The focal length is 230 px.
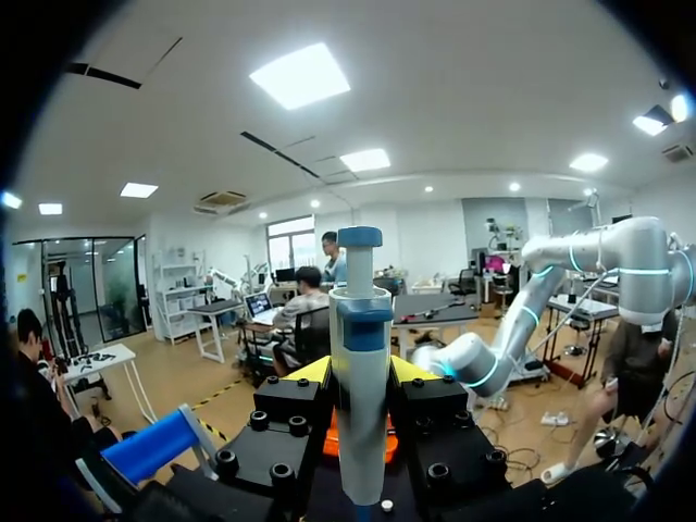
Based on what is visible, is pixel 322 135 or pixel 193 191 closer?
pixel 322 135

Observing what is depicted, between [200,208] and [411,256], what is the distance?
4.688 m

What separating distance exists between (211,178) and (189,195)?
31.88 inches

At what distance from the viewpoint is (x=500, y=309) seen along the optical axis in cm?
399.1

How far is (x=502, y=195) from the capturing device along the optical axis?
4.379 meters

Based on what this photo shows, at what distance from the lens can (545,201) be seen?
425.5 centimetres

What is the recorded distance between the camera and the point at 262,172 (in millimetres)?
2869

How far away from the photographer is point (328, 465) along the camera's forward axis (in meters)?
0.429

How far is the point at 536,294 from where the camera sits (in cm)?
50.0

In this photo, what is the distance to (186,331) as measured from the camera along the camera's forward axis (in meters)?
3.512

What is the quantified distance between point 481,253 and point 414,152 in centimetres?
291.5

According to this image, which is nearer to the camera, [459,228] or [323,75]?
[323,75]

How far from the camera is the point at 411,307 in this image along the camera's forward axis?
86.68 inches

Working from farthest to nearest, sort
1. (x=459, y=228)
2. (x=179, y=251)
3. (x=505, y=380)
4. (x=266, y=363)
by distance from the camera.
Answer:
(x=459, y=228) > (x=179, y=251) > (x=266, y=363) > (x=505, y=380)

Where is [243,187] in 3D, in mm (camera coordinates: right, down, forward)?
(-1916, -1396, 3295)

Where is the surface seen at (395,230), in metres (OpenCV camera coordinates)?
(0.832, -0.959, 5.187)

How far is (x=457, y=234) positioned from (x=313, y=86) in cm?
452.0

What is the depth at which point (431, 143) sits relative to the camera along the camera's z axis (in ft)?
8.085

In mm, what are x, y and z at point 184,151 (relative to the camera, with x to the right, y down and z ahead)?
(-1930, -1331, 1740)

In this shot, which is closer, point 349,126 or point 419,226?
point 349,126

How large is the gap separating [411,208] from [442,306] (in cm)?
353.7

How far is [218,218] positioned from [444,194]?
511.5 cm

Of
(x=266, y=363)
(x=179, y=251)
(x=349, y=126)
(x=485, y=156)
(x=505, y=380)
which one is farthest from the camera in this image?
(x=179, y=251)
